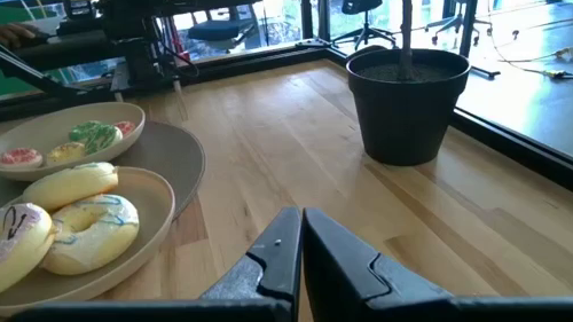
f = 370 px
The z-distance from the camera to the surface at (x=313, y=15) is 2.982m.
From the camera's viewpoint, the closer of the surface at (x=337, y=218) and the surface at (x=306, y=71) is the surface at (x=337, y=218).
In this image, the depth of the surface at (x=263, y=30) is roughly 3.358m.
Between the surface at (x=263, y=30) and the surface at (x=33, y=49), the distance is 2.683m.
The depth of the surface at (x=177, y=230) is 0.340m.
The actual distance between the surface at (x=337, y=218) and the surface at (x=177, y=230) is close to 0.147m.
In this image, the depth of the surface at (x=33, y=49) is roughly 0.866m.
